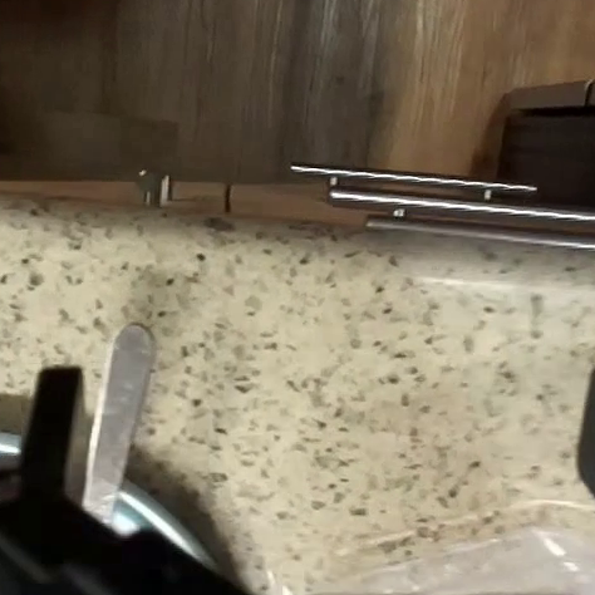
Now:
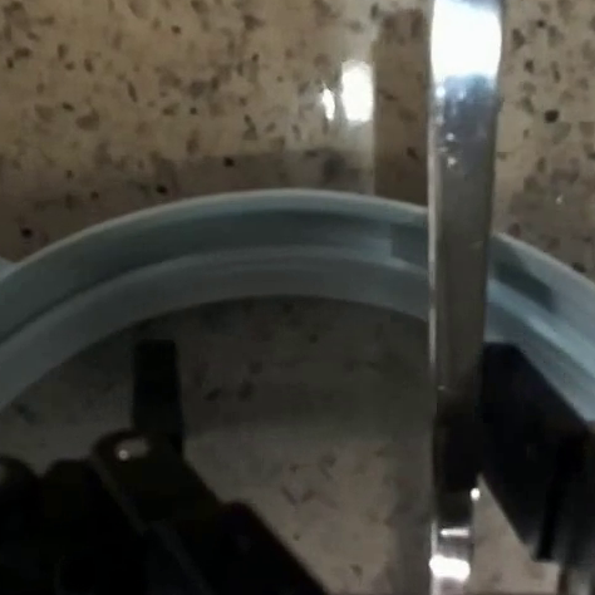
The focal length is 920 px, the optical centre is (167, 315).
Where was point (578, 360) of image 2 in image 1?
hidden
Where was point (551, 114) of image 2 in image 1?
[196, 402]
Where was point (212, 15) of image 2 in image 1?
out of view
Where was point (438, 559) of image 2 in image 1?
out of view
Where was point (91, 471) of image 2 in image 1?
on the gripper
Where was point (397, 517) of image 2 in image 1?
out of view
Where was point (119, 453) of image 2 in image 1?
on the gripper
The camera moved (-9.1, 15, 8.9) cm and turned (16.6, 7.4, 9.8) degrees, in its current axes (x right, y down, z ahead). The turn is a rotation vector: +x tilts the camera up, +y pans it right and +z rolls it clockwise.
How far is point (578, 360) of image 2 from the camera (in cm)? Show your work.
Match in image 1: hidden, so can't triangulate
Depth by eye ≈ 16.5 cm
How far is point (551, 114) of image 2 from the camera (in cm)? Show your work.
Match in image 1: (196, 402)
Lens distortion: small
Without the rotation = (196, 402) rotated by (-16.6, -7.4, -9.8) degrees = (114, 690)
Parallax in y = 690 - 114 = 576 px
Pixels from centre = 690 - 315 = 375 px
Depth = (focal length · move down - pixels from centre · move ahead) / parallax = (920 · 15 - 375 · 8.9) / 576 = (13800 - 3337.5) / 576 = 10462.5 / 576 = 18.2 cm
